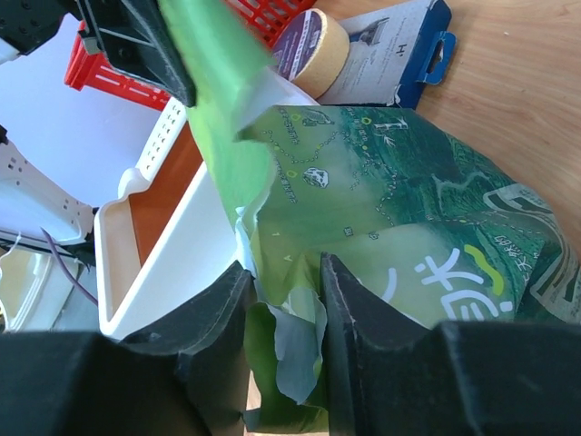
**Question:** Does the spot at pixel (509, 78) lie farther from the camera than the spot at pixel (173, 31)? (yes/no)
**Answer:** Yes

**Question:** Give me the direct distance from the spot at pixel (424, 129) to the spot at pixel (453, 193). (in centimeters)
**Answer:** 5.2 cm

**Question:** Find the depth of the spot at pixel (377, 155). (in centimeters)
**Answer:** 21.3 cm

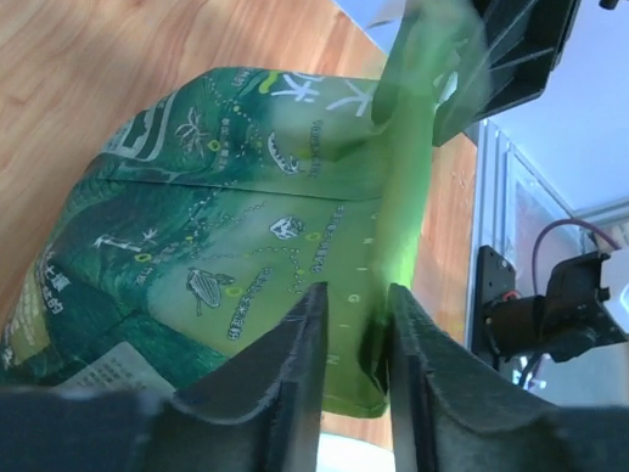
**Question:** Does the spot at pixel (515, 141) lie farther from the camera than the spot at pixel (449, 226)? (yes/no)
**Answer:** Yes

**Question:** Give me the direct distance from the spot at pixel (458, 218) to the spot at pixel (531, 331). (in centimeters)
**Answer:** 15.5 cm

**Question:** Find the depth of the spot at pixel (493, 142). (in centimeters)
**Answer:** 72.0 cm

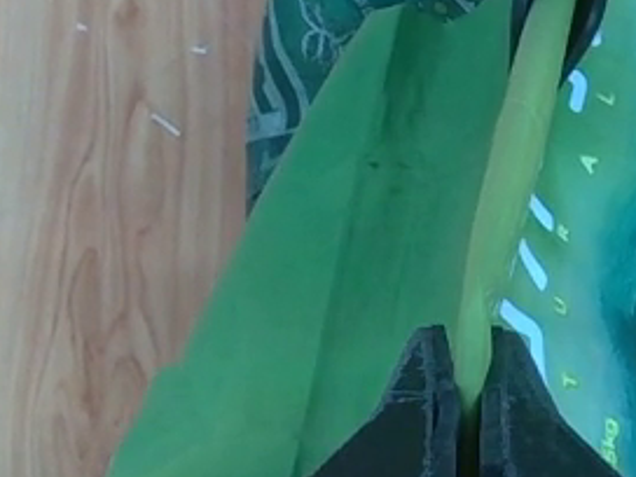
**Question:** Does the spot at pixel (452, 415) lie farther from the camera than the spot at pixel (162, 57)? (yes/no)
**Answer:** No

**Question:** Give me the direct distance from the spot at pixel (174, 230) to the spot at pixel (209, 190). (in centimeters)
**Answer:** 1.7 cm

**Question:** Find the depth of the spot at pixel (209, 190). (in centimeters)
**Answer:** 34.3 cm

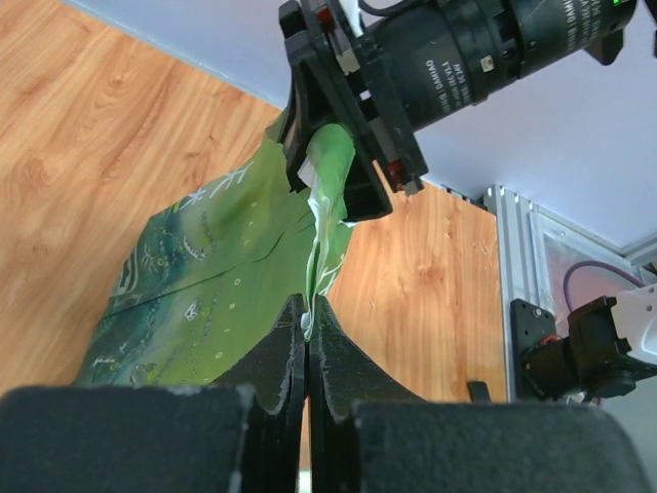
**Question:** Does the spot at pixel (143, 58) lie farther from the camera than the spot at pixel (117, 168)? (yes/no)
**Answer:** Yes

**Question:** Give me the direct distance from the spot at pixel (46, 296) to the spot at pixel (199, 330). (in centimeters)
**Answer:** 21.9 cm

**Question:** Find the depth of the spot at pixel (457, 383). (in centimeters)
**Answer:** 50.9 cm

